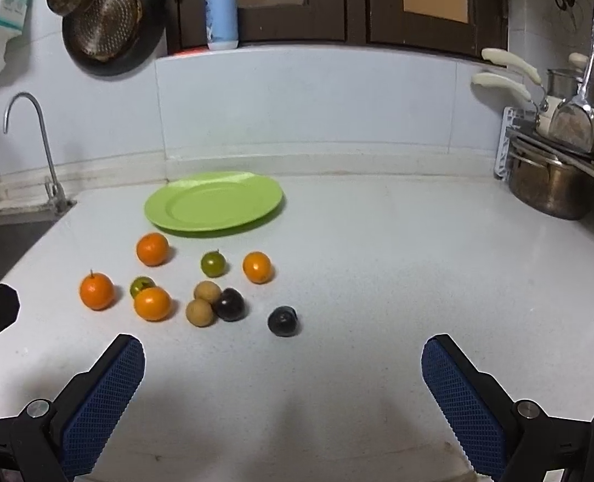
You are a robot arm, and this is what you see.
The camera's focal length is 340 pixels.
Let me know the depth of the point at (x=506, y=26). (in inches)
That's 21.8 in.
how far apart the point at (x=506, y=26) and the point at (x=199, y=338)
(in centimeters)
That's roughly 86.1 cm.
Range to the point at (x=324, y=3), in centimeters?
It's roughly 54.3 cm from the lens.
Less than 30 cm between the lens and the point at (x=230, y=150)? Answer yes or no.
No
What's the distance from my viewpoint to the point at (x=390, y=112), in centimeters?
It's about 60.3 cm away.
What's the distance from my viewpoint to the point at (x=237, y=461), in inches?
Depth: 7.4 in.
